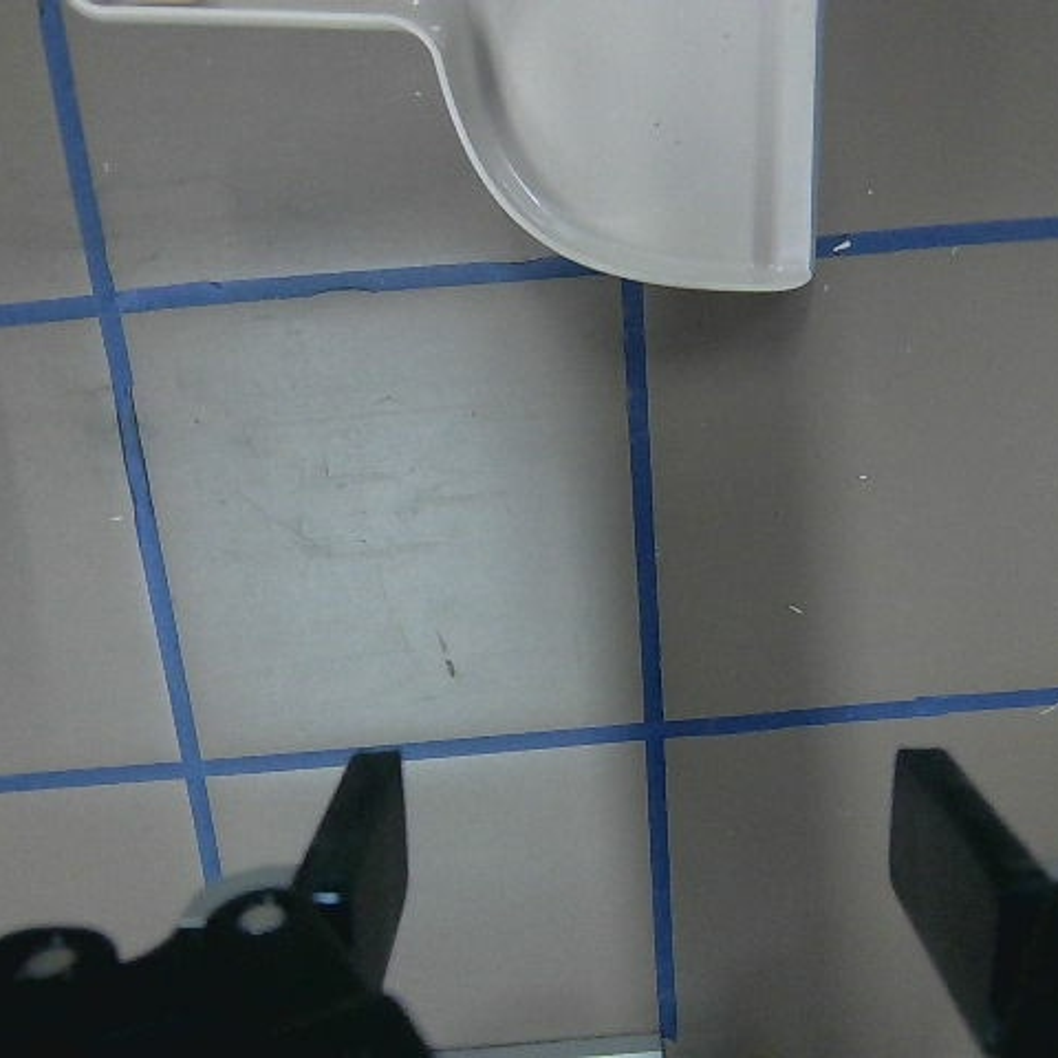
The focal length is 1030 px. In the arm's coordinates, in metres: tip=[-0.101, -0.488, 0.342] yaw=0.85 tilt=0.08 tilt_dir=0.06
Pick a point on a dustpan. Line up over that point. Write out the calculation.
Dustpan: pixel (640, 131)
Going straight down, the gripper lands at: (576, 419)
Gap right in the picture ≈ 0.030 m
Gap up in the picture ≈ 0.128 m
Picture right, in the arm's axes = (cos(yaw), sin(yaw)) = (cos(0.85), sin(0.85)) = (0.660, 0.751)
Picture up, in the arm's axes = (-sin(yaw), cos(yaw)) = (-0.751, 0.660)
Move = gap right × picture right + gap up × picture up = 0.030 × (0.660, 0.751) + 0.128 × (-0.751, 0.660) = (-0.076, 0.107) m
Target = tip + move = (-0.101, -0.488) + (-0.076, 0.107) = (-0.177, -0.381) m
Length of the move = √((-0.076)² + 0.107²) = 0.131 m
Lined up before the move (within 0.02 m)? 0.131 ≥ 0.02, so no
